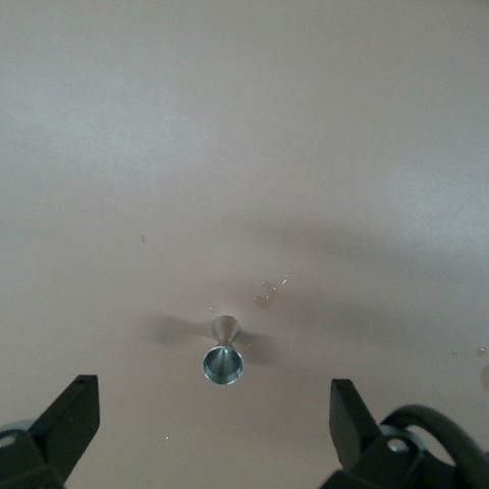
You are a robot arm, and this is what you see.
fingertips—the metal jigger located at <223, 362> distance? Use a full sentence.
Measured from the fingertips, the metal jigger located at <223, 362> is 0.321 metres away.

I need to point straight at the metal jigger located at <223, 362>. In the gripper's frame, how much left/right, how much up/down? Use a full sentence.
The alignment correction needed for the metal jigger located at <223, 362> in the gripper's frame is 0.009 metres to the left and 0.102 metres down.

